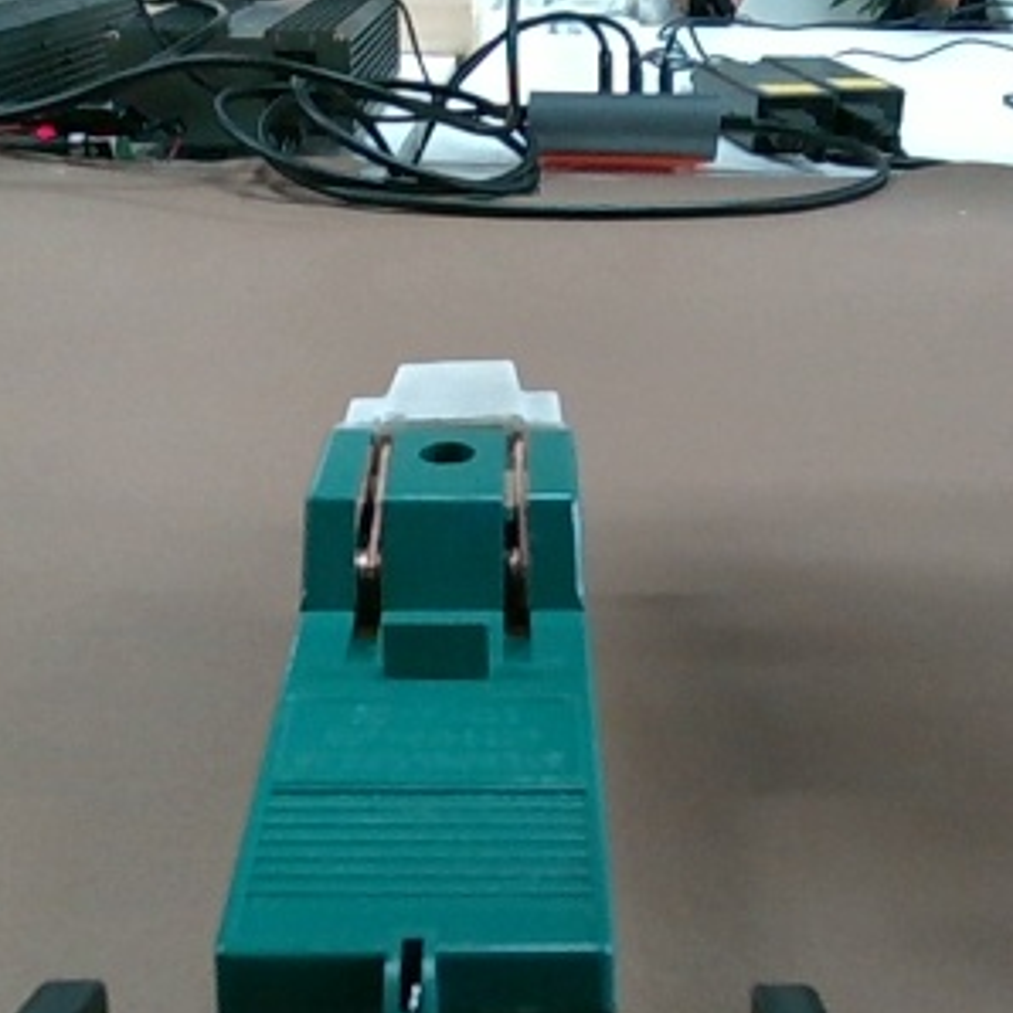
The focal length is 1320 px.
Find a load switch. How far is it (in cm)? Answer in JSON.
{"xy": [423, 793], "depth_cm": 16.3}
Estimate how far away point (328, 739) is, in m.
0.17
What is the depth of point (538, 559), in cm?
19.7
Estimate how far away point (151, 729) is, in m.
0.23
